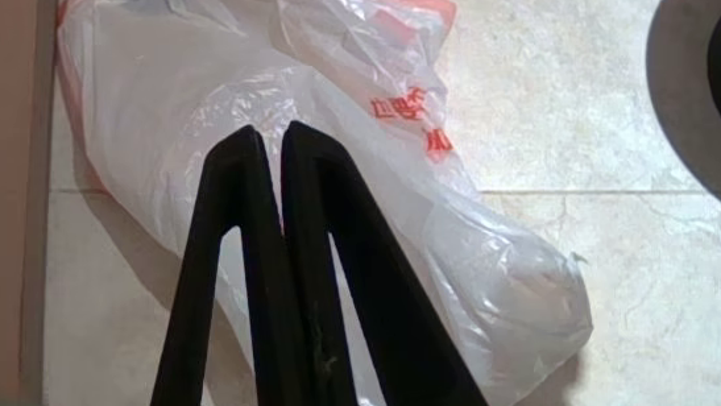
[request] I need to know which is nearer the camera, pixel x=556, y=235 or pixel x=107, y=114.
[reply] Pixel x=107, y=114.
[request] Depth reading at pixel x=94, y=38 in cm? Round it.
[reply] 65 centimeters.
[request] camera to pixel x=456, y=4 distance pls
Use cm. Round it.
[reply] 78 centimeters.
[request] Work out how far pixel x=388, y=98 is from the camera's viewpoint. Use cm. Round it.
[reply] 66 centimeters.
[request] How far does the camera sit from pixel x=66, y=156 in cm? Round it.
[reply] 65 centimeters.
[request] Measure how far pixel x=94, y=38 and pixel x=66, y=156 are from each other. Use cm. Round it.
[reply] 10 centimeters.
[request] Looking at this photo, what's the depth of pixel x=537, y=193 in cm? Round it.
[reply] 74 centimeters.
